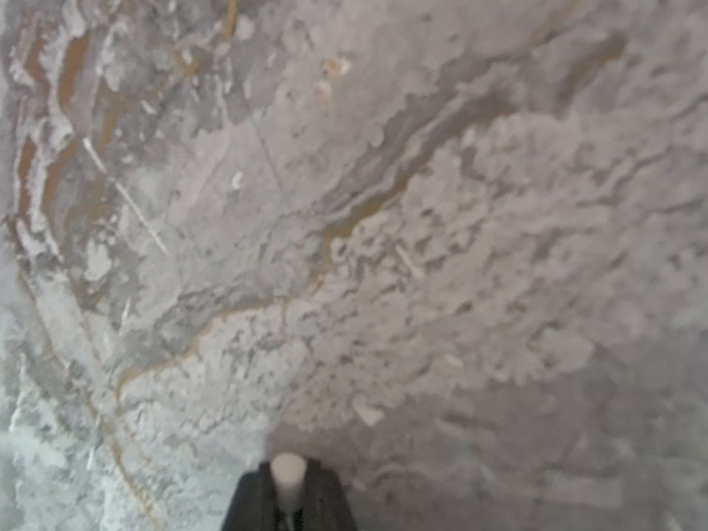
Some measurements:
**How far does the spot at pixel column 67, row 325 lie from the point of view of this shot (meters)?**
0.108

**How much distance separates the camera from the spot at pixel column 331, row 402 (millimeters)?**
95

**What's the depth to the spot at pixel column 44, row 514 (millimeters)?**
130

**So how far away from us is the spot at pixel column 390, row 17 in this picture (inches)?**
2.8

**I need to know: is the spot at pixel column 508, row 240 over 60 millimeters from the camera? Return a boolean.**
true

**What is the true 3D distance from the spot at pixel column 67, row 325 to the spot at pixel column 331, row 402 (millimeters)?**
60

